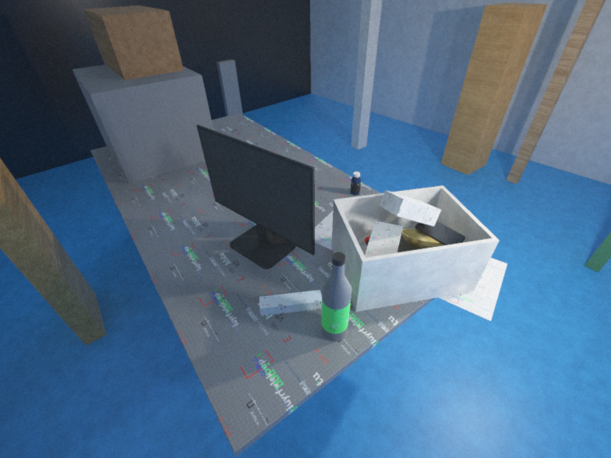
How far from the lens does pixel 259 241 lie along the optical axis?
1.21 meters

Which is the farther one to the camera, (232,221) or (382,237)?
(232,221)

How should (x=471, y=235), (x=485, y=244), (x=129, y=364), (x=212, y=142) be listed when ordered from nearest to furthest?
(x=485, y=244) < (x=471, y=235) < (x=212, y=142) < (x=129, y=364)

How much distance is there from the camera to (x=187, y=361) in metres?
1.53

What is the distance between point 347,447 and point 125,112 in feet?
5.68

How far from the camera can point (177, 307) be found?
987mm

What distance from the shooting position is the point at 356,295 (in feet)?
3.04

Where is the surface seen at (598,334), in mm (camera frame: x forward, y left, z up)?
(1597, -1504, -544)

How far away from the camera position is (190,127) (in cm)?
163.3

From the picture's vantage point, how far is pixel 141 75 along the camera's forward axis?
1518 mm

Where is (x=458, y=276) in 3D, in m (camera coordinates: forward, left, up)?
(0.943, -0.465, -0.144)

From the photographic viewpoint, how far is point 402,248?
1.07m

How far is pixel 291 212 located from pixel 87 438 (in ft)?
4.25

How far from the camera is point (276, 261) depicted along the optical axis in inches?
44.22

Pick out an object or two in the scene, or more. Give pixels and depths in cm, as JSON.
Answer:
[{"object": "bottle", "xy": [355, 184], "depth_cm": 142.6}, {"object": "monitor", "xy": [262, 196], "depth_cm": 102.4}, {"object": "box", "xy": [410, 208], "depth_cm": 94.4}]

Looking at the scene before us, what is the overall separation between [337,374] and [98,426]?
3.843 feet

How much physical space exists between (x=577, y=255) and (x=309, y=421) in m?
2.02

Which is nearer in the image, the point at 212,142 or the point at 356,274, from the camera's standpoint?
the point at 356,274
